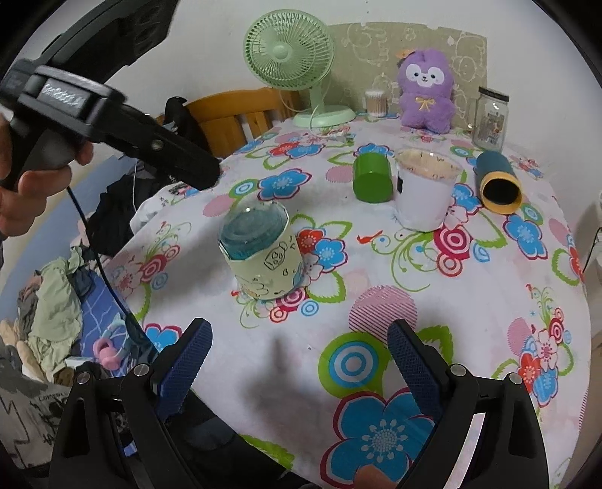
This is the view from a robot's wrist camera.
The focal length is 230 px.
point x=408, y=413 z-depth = 0.124 m
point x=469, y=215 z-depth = 0.230 m
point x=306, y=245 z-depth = 0.250 m
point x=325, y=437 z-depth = 0.126 m
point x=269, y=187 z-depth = 0.349 m
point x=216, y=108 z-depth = 0.761 m
